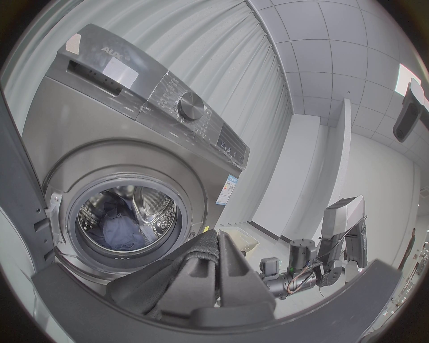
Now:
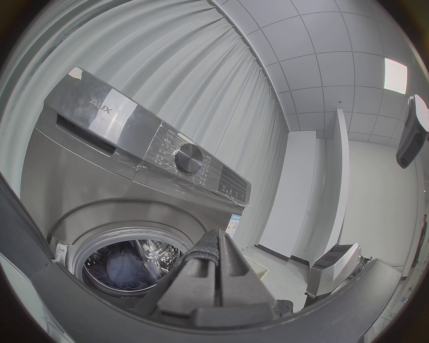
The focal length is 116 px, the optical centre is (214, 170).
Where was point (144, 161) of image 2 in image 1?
[147, 103]
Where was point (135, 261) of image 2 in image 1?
[132, 224]
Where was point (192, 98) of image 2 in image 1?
[196, 66]
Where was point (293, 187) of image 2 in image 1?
[290, 169]
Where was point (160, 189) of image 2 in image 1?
[160, 133]
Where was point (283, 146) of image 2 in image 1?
[285, 127]
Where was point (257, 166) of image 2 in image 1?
[256, 142]
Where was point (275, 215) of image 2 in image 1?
[270, 194]
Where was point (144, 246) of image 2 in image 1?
[141, 209]
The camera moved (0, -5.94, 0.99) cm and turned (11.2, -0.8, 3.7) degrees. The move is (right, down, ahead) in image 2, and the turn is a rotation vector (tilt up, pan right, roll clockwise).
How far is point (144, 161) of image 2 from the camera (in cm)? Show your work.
Match in image 1: (147, 103)
Lens distortion: too large to triangulate
Depth ≈ 17.6 cm
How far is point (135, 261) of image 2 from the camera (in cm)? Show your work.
Match in image 1: (132, 224)
Lens distortion: too large to triangulate
Depth ≈ 36.8 cm
